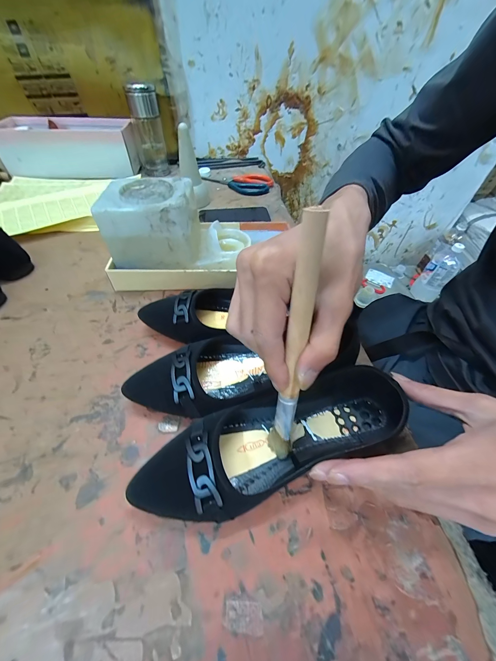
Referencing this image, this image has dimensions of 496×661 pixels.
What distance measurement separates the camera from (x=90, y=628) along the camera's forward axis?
0.167 meters

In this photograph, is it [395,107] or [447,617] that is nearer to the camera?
[447,617]

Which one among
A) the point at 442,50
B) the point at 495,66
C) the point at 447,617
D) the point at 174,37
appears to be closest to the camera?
the point at 447,617

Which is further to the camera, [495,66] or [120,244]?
[120,244]

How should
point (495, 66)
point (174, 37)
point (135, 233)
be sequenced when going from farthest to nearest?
point (174, 37), point (135, 233), point (495, 66)

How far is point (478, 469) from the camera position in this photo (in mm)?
140

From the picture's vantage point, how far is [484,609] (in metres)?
0.175

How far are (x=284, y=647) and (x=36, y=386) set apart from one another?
1.038ft

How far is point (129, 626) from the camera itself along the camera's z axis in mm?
167

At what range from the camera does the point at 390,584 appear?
183 millimetres

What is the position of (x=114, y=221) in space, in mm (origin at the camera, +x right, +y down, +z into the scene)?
(-164, -134, 308)

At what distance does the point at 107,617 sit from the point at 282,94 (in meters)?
0.948

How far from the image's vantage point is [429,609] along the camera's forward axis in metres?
0.174

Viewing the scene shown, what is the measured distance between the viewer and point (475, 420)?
0.173 m

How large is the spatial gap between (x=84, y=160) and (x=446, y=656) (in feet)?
2.898

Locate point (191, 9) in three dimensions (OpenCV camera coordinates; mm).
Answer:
(-113, -644, 503)

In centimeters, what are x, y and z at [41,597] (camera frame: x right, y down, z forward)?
(-14.5, 18.7, 17.5)

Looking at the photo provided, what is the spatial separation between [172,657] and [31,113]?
980 mm

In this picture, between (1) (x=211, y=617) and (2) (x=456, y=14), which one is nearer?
(1) (x=211, y=617)

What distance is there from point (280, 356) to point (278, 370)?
0.036 feet

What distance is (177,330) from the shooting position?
0.291 metres

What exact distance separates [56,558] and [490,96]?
516 millimetres

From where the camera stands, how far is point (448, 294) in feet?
1.217
